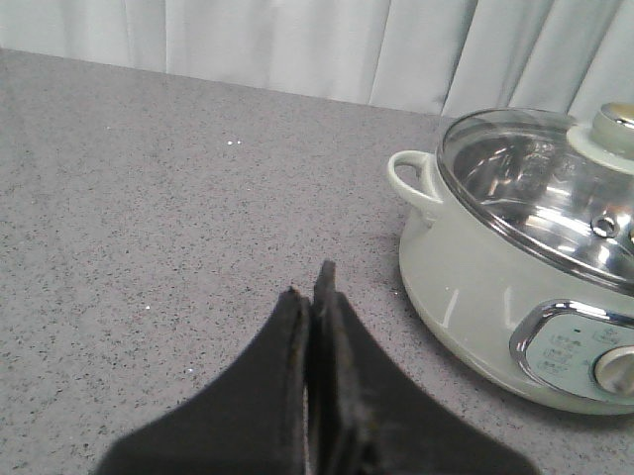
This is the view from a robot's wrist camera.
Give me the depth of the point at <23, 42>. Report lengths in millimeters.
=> That's 735 millimeters.
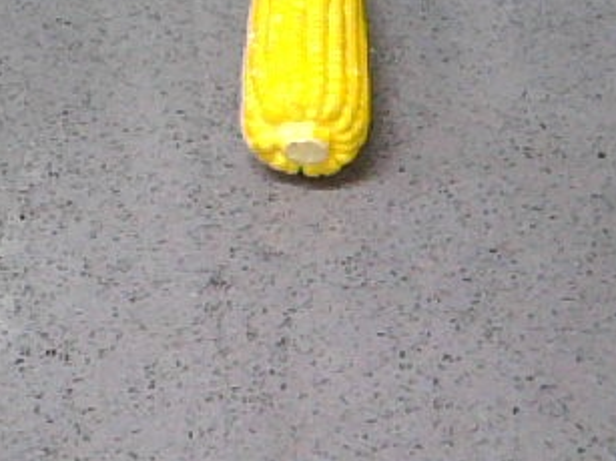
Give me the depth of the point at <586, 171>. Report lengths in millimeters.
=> That's 407 millimeters.
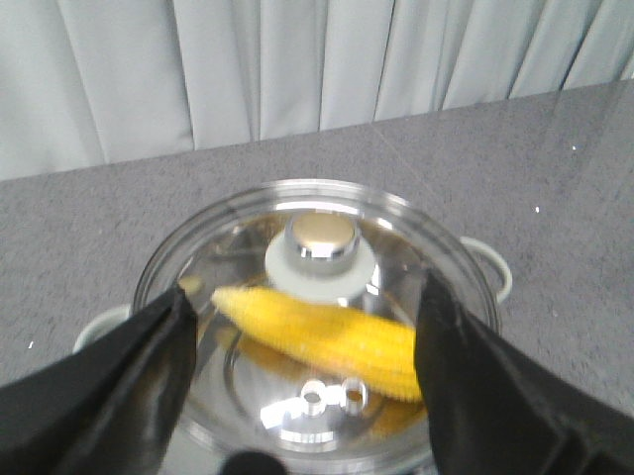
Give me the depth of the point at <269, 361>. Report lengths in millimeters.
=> That's 375 millimeters.
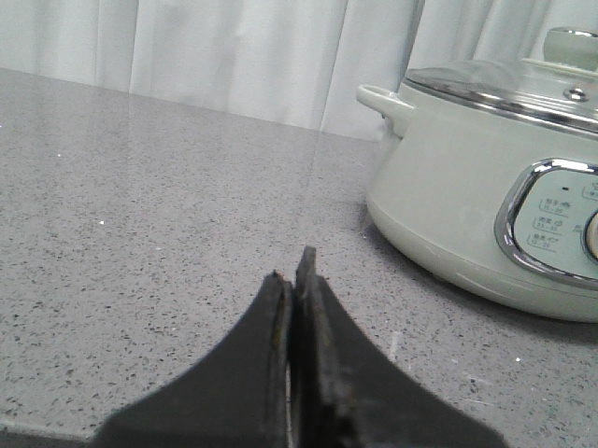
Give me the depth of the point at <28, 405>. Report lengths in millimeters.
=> That's 181 millimeters.
